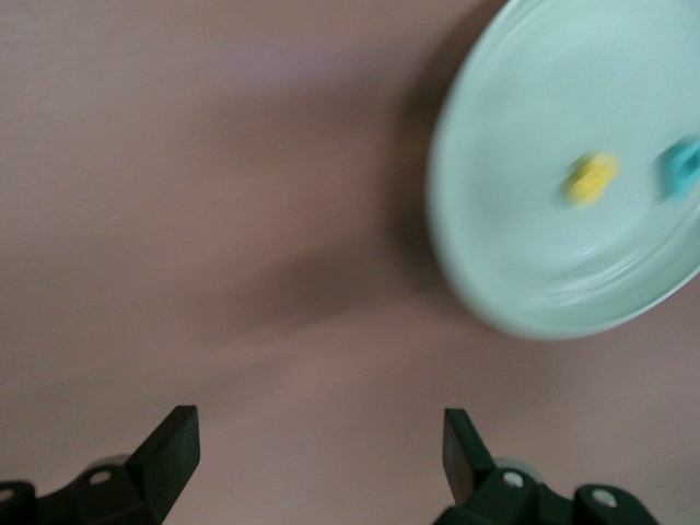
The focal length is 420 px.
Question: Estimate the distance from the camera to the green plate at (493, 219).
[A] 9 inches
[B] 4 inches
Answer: A

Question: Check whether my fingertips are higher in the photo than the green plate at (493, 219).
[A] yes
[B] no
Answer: B

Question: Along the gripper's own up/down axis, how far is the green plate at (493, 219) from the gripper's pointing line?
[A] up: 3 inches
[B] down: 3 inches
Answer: A

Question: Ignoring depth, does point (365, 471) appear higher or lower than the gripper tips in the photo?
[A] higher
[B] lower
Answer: B

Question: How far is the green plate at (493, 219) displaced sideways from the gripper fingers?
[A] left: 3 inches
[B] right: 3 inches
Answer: B

